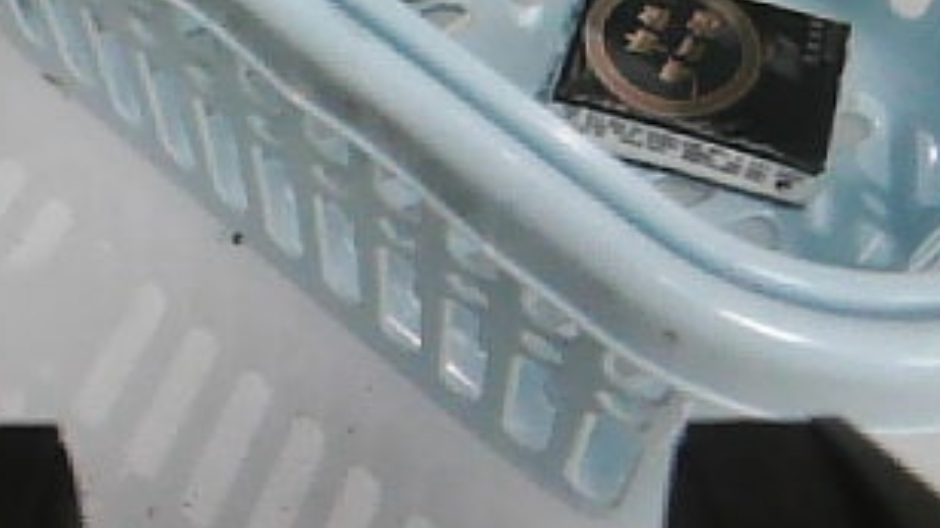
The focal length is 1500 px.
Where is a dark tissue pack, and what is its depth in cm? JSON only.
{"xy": [697, 80], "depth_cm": 40.4}
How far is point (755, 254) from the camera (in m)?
0.206
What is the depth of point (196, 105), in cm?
35.1
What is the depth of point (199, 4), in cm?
24.3
